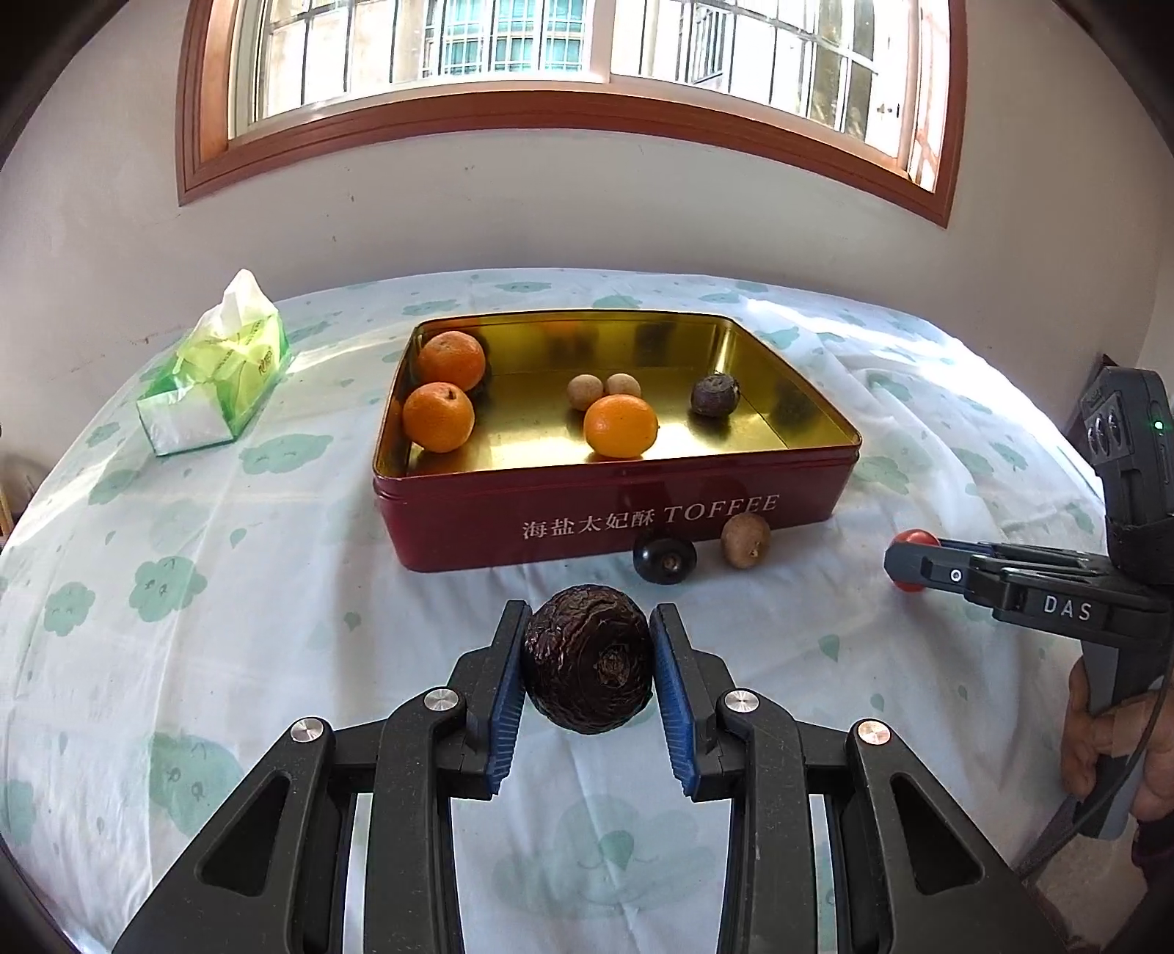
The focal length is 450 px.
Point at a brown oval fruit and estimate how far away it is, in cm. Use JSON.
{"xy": [743, 534], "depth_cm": 19.1}
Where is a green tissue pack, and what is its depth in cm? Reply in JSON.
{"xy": [210, 389], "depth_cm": 22.4}
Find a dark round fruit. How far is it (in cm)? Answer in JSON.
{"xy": [715, 395], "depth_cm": 28.5}
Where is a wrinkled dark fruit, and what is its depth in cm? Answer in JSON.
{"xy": [588, 643], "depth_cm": 9.8}
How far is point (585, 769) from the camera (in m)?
0.131
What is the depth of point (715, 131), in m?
0.526
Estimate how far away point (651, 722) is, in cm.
14.5
